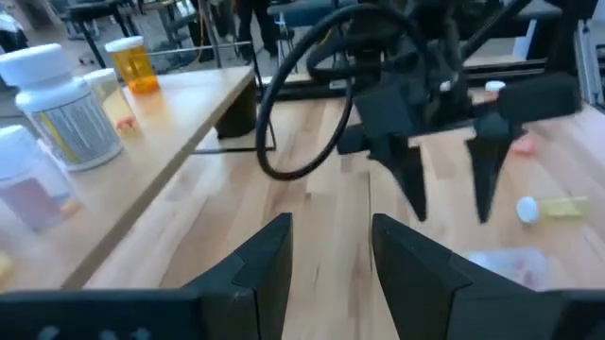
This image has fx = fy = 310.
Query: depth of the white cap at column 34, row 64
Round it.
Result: about 21 centimetres
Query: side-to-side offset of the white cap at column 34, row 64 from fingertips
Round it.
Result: 20 centimetres to the left
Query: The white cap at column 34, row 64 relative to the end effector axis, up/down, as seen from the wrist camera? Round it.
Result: 5 centimetres up
